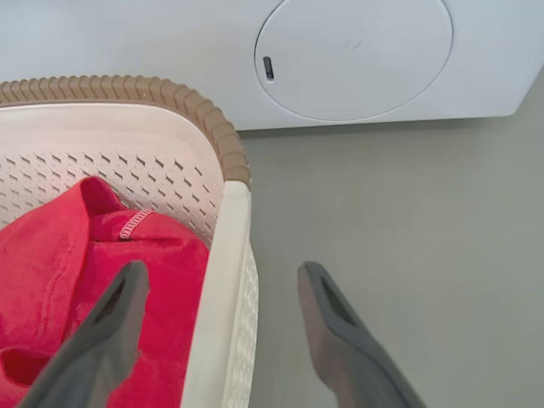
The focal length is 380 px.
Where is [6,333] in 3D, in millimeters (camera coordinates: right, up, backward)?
(-133, -66, -169)

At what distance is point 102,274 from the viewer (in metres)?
0.186

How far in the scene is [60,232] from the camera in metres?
0.188

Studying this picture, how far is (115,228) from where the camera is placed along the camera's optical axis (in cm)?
19.7

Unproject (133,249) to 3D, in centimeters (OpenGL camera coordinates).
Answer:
(-7.3, -2.5, -19.1)

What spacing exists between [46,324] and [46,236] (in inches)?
1.85

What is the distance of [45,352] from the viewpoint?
0.167 m

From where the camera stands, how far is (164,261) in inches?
7.49

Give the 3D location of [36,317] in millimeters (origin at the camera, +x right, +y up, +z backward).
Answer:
(-118, -58, -171)

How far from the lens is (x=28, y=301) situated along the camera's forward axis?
0.174 metres

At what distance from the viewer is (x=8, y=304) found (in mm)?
174

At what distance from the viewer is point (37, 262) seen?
18.2cm

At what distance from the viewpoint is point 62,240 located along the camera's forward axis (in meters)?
0.187
